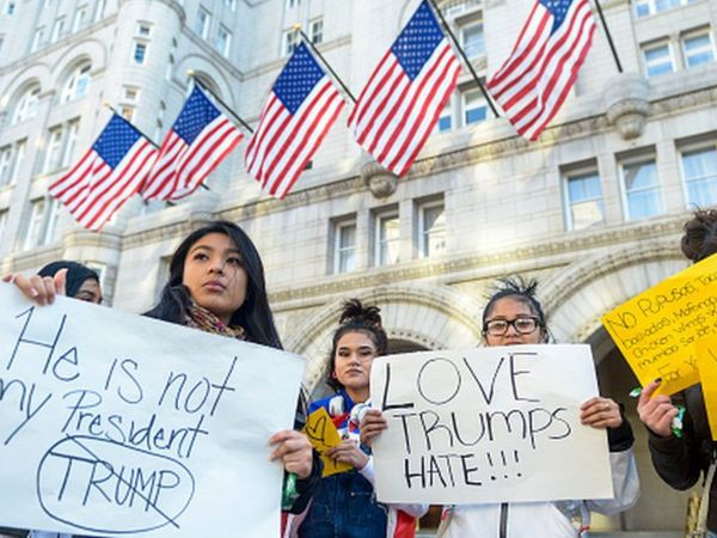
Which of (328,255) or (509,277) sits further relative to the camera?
(328,255)

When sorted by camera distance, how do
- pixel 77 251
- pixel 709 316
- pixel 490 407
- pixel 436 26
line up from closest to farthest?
pixel 709 316 → pixel 490 407 → pixel 436 26 → pixel 77 251

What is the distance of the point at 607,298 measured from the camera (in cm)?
1058

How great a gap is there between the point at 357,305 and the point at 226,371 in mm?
2867

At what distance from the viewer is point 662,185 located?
1079 cm

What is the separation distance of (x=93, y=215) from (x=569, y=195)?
11.3 metres

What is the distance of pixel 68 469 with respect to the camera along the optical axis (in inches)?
86.0

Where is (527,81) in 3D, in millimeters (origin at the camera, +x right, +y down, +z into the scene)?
(3159, -3492, 9895)

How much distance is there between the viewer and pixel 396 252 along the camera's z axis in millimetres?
13919

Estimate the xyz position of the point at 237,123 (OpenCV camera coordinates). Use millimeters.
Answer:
(-5208, -6288, 23965)

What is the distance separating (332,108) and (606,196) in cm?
614

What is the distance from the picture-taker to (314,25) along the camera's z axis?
24.2 metres

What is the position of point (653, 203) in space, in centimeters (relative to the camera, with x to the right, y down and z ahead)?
(627, -139, 1108)

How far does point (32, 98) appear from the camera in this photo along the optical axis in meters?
27.6

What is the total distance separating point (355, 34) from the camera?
63.7ft

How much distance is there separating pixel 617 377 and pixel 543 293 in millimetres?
4734

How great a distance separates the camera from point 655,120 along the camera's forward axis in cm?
1134

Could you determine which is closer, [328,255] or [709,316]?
[709,316]

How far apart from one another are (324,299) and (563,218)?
6138 millimetres

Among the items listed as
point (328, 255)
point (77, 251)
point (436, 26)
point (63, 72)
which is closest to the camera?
point (436, 26)

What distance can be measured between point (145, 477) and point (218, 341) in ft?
2.03

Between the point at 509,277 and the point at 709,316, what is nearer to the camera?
the point at 709,316

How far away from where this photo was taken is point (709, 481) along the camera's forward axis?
256cm
